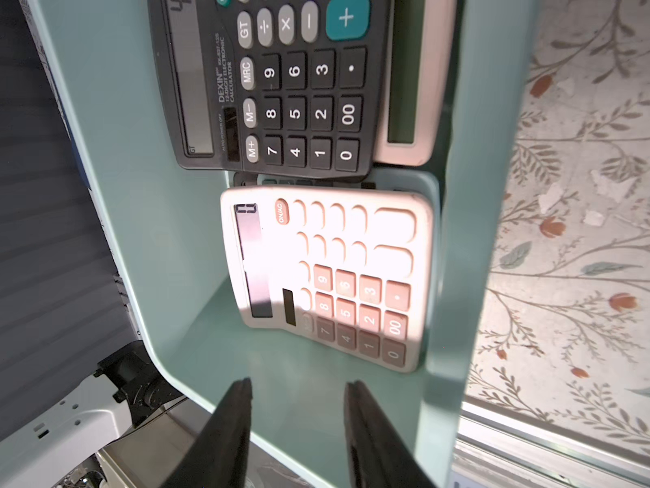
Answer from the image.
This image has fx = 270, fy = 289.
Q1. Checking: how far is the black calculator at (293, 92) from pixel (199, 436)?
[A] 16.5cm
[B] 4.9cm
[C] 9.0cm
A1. A

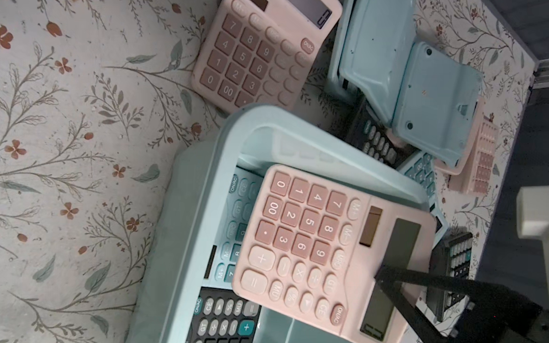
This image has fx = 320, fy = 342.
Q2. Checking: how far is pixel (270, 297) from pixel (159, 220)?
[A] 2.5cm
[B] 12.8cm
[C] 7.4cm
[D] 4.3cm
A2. B

